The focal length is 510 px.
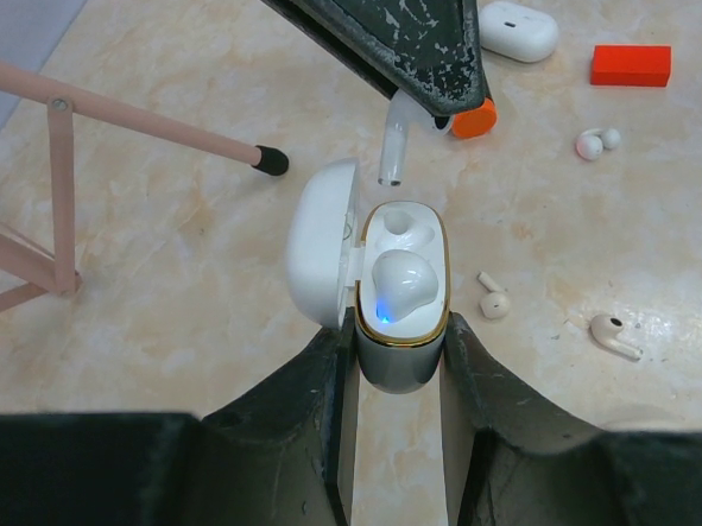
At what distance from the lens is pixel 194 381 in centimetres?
34.6

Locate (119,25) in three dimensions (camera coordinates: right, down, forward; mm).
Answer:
(-235, -243, 543)

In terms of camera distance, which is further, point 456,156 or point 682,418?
point 456,156

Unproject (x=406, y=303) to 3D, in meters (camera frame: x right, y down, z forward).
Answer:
(0.013, 0.009, 0.116)

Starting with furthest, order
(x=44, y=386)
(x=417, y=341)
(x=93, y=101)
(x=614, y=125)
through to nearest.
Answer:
(x=44, y=386), (x=614, y=125), (x=93, y=101), (x=417, y=341)

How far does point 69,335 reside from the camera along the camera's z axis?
39.2 cm

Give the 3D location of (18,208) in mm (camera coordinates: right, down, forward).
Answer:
(-285, -47, 467)

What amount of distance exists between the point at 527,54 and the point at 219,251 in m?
0.268

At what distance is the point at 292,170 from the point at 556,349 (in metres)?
0.230

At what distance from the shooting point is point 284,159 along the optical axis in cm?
39.0

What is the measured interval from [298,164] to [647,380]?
0.278 m

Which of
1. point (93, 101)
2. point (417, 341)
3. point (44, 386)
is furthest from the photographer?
point (44, 386)

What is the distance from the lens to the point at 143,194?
43.0cm

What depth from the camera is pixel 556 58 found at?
0.369 meters

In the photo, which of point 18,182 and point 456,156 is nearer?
point 456,156

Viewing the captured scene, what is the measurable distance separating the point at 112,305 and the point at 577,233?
33.1 centimetres

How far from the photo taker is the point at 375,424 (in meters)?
0.299

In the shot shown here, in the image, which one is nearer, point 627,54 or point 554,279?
point 554,279

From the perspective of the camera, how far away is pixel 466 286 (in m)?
0.317

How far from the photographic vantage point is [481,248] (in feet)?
1.066

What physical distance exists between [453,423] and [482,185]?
270mm

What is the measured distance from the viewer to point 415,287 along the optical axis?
11.7cm

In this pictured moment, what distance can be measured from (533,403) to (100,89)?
535mm
